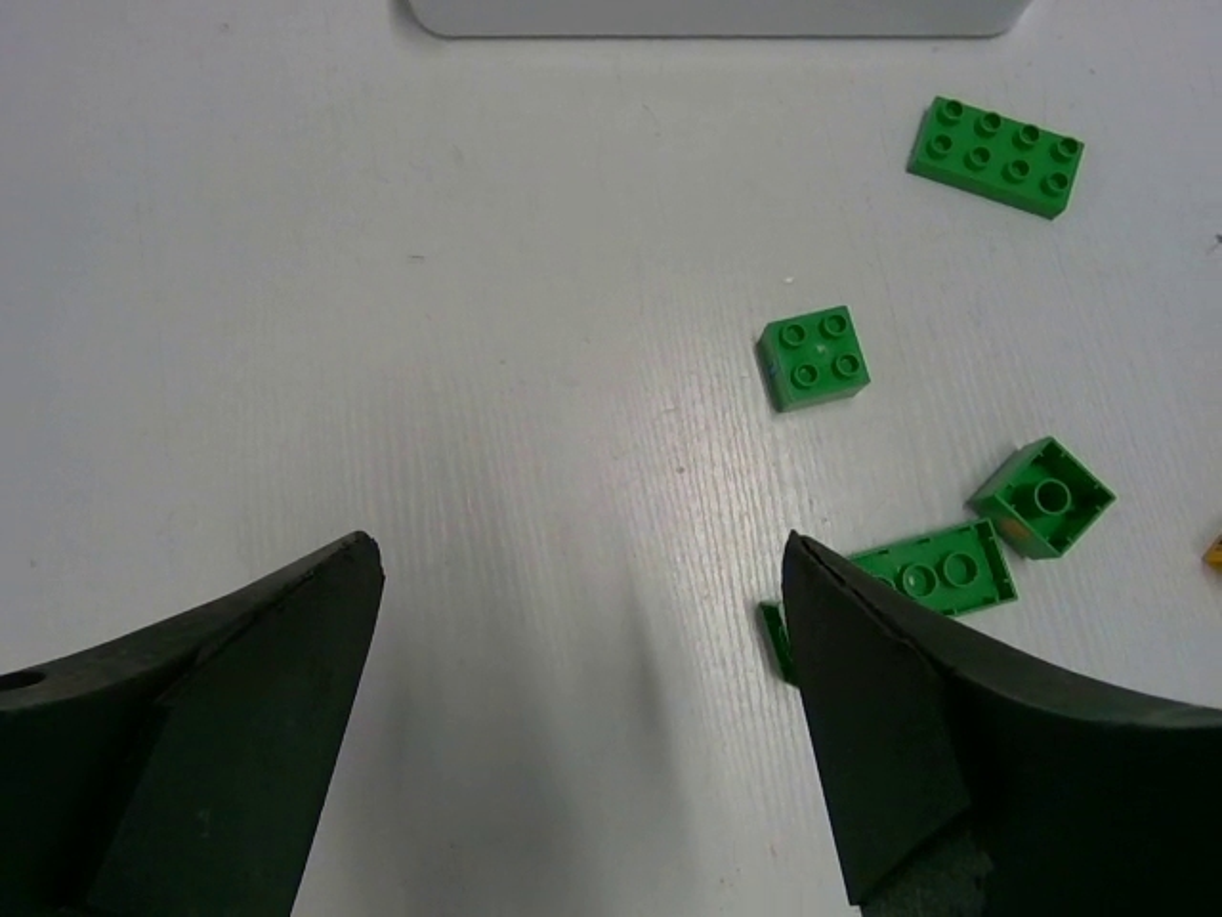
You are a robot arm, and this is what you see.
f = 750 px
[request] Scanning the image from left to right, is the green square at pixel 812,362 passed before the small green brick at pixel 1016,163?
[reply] yes
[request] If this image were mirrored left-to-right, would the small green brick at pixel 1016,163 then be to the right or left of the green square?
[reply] left
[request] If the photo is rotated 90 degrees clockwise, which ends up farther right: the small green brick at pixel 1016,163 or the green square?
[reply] the small green brick
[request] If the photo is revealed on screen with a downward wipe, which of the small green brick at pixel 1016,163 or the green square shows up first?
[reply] the small green brick
